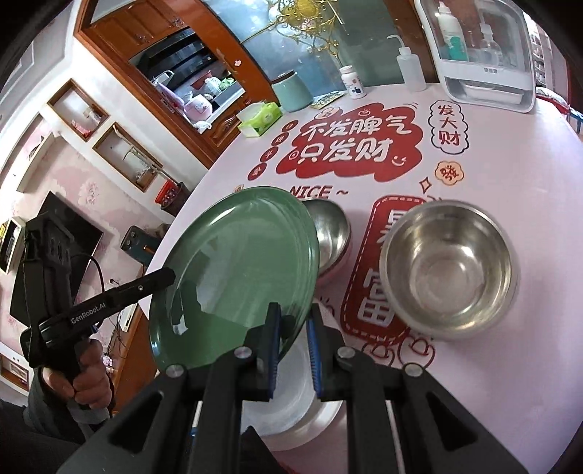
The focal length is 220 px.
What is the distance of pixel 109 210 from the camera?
1316mm

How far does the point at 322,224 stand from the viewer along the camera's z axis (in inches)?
10.83

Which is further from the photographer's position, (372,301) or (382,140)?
(382,140)

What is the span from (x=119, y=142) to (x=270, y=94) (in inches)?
54.36

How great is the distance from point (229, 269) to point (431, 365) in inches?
8.80

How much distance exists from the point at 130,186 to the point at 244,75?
130.2cm

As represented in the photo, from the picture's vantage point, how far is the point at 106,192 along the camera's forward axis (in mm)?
1255

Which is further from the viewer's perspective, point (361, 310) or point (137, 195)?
point (137, 195)

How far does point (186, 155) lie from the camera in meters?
1.505

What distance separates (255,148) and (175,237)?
367 mm

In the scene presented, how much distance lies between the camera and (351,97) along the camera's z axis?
523mm

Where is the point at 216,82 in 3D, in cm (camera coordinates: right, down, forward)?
(-63.7, -142.6, 140.0)

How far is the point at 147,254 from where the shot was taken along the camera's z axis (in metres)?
1.396

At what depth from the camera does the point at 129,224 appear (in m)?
1.472

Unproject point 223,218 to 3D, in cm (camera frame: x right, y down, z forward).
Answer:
(-6.7, -3.2, 20.7)

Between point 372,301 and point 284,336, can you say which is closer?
point 284,336

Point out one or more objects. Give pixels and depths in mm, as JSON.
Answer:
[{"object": "white plate", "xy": [295, 397], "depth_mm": 223}, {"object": "steel bowl", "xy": [450, 268], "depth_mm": 213}]

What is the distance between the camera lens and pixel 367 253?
0.283 metres
